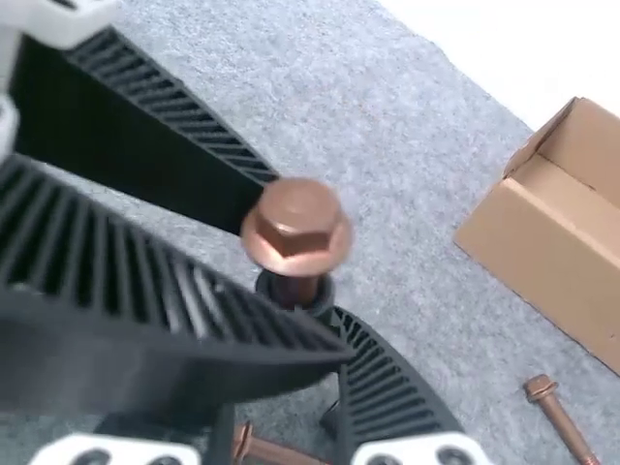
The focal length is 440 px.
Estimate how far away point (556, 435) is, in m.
0.259
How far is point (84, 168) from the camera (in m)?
0.087
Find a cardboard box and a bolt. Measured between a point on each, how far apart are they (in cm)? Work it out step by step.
Cardboard box: pixel (543, 230), depth ≈ 28.0 cm
Bolt: pixel (295, 232), depth ≈ 7.5 cm
Gap in the image plane ≈ 14.7 cm
Depth gap = 28.0 - 7.5 = 20.5 cm
Distance = √(gap in the image plane² + depth gap²) = √(14.7² + 20.5²) = 25.2 cm
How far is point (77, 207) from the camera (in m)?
0.064
